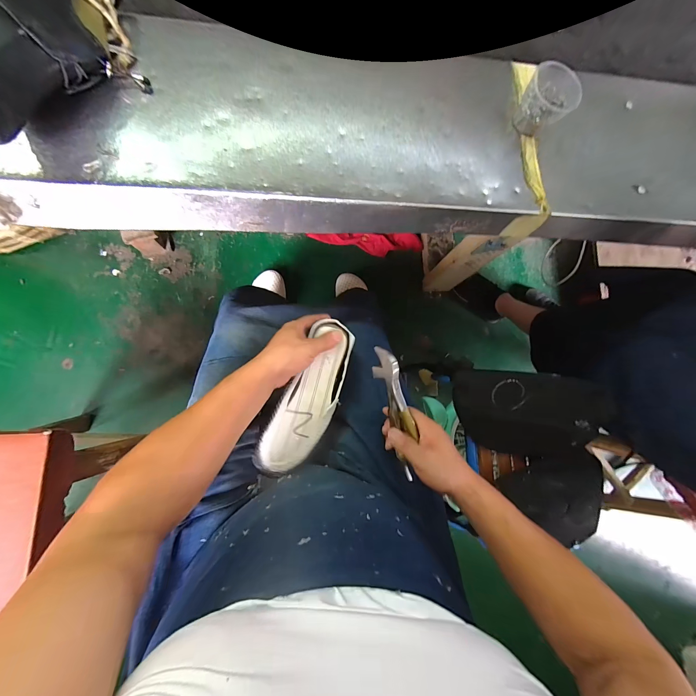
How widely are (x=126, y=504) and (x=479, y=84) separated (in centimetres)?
63.1

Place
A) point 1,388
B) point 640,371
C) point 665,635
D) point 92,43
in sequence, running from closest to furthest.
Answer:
point 92,43 → point 640,371 → point 1,388 → point 665,635

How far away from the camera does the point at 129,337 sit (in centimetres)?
94.8

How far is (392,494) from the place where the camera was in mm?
404

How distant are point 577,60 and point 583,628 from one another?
0.785 m

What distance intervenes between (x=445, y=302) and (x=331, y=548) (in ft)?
3.092

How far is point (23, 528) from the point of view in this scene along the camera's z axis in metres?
0.427

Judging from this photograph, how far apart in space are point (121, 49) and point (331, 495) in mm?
568

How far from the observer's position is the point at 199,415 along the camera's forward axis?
1.086ft

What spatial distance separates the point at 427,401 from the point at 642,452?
0.540 meters

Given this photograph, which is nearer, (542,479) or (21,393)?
(542,479)

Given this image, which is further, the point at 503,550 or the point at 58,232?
the point at 58,232

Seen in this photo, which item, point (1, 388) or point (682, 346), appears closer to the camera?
point (682, 346)

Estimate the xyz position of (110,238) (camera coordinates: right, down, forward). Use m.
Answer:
(-0.785, -0.363, 0.985)

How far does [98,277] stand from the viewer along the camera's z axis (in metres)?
0.959

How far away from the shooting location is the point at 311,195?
1.152 feet

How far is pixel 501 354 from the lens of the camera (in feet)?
3.559

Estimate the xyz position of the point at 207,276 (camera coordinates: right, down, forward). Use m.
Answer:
(-0.478, -0.244, 1.012)

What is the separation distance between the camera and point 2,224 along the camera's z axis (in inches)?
13.28

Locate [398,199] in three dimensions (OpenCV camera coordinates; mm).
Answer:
(62, -181, 364)

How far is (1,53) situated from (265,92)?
23.4 cm

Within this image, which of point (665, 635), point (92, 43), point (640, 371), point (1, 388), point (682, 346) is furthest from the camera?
point (665, 635)

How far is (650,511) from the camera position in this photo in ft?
2.830
